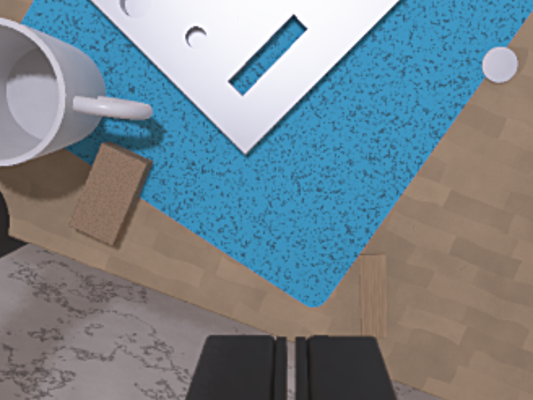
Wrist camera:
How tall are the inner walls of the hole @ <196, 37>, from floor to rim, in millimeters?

11

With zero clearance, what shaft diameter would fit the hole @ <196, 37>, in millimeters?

16

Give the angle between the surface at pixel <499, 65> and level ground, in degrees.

0

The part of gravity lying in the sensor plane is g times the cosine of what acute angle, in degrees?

79

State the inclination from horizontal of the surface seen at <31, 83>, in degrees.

0

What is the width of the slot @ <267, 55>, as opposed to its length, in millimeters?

15

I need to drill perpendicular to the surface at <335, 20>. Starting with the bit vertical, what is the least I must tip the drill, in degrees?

0

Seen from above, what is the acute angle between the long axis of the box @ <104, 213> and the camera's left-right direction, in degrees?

66

